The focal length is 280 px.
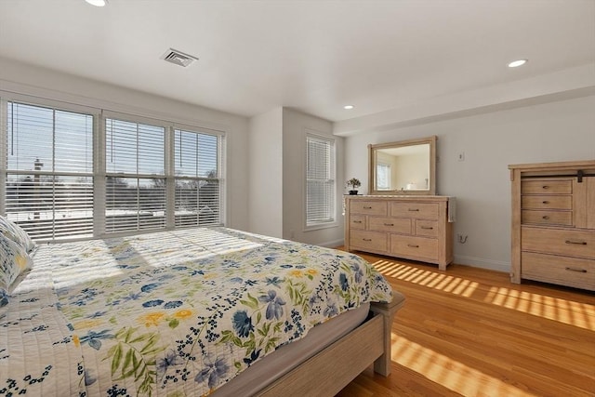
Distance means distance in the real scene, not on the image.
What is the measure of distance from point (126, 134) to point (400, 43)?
3232 millimetres

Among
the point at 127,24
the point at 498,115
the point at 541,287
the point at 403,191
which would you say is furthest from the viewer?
the point at 403,191

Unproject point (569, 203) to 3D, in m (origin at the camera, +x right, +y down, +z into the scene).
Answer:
(2.84, 0.05, 2.90)

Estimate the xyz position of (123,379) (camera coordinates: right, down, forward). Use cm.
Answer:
(-44, 46, 70)

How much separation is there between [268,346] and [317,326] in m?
0.32

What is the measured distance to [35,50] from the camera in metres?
2.49

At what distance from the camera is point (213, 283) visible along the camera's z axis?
119 cm

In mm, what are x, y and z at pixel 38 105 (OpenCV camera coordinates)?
(-2667, -958, 2857)

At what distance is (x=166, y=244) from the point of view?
6.51 feet

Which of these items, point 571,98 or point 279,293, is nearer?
point 279,293

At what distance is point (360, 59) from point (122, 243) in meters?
2.60

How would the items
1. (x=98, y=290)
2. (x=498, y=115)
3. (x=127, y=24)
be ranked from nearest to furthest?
(x=98, y=290)
(x=127, y=24)
(x=498, y=115)

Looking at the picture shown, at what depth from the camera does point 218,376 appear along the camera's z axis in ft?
2.87

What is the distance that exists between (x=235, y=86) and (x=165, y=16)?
133 cm

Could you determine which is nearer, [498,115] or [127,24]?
[127,24]

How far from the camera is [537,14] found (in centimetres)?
201

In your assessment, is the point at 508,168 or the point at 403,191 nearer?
the point at 508,168

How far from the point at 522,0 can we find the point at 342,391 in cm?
273

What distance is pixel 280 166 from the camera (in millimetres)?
4152

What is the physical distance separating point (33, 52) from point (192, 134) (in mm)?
1810

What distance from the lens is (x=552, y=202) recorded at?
2.99 meters

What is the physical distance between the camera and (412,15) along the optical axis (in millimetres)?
2020

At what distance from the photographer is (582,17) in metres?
2.04
